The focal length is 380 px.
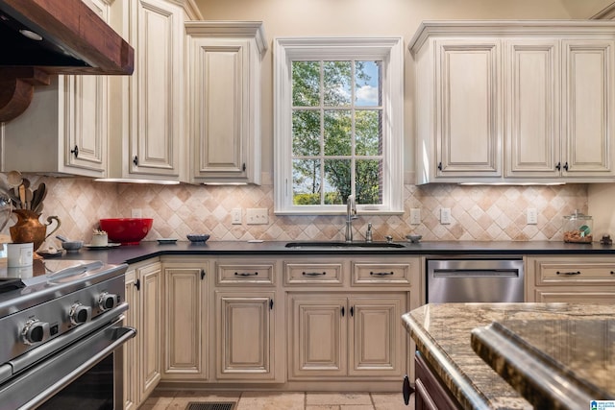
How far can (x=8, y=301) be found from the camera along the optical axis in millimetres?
1105

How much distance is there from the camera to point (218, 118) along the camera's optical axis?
9.09 ft

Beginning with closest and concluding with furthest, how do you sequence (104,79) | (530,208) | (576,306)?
(576,306) → (104,79) → (530,208)

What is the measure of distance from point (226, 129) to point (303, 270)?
1159 millimetres

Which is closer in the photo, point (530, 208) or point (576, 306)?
point (576, 306)

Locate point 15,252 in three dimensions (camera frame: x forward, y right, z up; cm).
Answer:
(147, -111, -18)

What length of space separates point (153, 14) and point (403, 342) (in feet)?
8.88

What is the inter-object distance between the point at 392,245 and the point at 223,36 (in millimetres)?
1951

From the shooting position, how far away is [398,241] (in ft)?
9.87

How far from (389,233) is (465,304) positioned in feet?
6.45

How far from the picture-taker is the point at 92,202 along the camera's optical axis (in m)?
2.72

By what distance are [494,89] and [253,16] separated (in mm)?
1956

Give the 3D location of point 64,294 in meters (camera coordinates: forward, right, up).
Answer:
(1.35, -0.85, -0.31)

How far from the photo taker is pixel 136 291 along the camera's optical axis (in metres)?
2.11

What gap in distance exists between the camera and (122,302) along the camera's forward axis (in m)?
1.78

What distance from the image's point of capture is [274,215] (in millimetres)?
3088

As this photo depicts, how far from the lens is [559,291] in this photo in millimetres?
2430

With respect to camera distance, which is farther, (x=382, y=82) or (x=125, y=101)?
(x=382, y=82)

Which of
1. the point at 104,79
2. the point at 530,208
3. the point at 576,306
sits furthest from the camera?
the point at 530,208

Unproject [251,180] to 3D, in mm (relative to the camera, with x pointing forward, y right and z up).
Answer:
(2779, -407, 181)

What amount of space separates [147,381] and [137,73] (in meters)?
1.92

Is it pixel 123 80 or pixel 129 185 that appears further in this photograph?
pixel 129 185

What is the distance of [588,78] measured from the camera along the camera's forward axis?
273 cm
